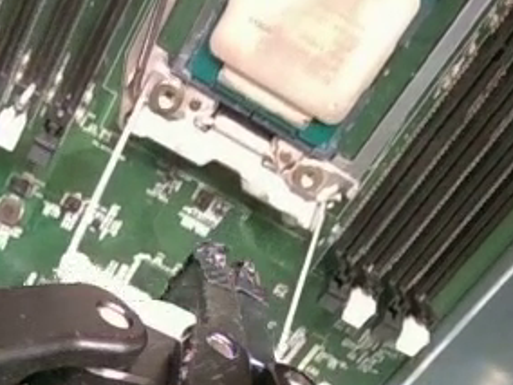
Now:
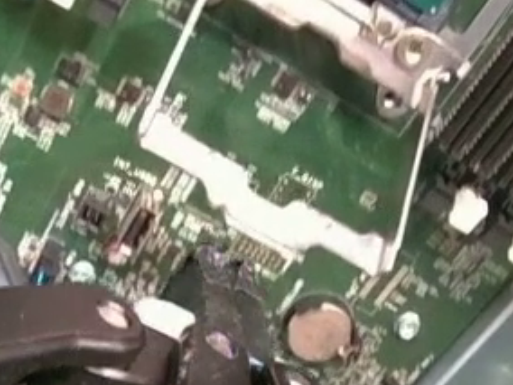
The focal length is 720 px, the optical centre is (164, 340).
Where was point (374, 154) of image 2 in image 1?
[284, 254]
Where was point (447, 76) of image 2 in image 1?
[338, 197]
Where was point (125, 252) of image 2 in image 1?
hidden
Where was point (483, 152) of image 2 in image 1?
[374, 257]
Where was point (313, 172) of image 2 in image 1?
hidden
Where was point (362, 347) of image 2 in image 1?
out of view
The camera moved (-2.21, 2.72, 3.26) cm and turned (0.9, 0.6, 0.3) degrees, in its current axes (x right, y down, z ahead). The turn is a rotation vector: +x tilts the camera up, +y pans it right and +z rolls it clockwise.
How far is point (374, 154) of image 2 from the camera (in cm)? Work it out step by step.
Match in image 1: (284, 254)
Lens distortion: small
Without the rotation = (284, 254) rotated by (-0.9, -0.6, -0.3) degrees = (276, 265)
Disparity in y = 265 − 154 = 111 px
Pixels from centre = 265 − 340 = -75 px
Depth = (focal length × move down − pixels from centre × move ahead) ÷ disparity = (720 × 2.72 − (-75) × 3.26) ÷ 111 = (1958.4 − (-244.5)) ÷ 111 = 2202.9 ÷ 111 = 19.8 cm
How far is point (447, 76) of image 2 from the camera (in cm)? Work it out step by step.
Match in image 1: (338, 197)
Lens distortion: small
Without the rotation = (338, 197) rotated by (-0.9, -0.6, -0.3) degrees = (329, 208)
Disparity in y = 208 − 76 = 132 px
Pixels from centre = 208 − 340 = -132 px
Depth = (focal length × move down − pixels from centre × move ahead) ÷ disparity = (720 × 2.72 − (-132) × 3.26) ÷ 132 = (1958.4 − (-430.32)) ÷ 132 = 2388.72 ÷ 132 = 18.1 cm
